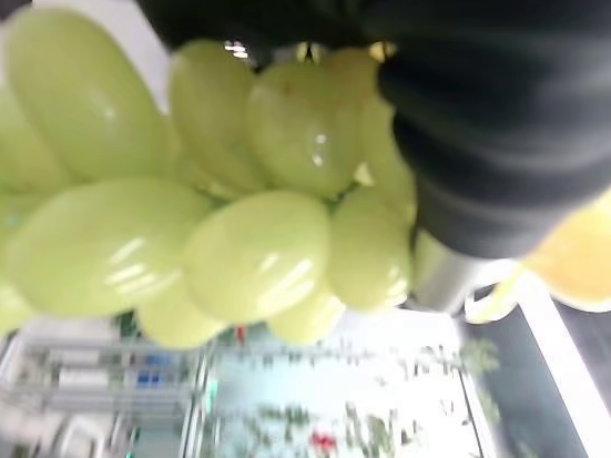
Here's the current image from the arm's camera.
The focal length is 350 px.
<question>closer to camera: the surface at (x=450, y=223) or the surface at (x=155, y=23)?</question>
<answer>surface at (x=450, y=223)</answer>
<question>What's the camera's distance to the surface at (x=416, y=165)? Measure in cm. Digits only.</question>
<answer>6.8</answer>
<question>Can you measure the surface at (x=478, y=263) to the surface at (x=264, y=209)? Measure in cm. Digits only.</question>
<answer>4.9</answer>
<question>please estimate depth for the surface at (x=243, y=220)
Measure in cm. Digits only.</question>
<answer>7.4</answer>
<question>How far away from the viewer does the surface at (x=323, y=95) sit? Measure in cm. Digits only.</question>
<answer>8.0</answer>
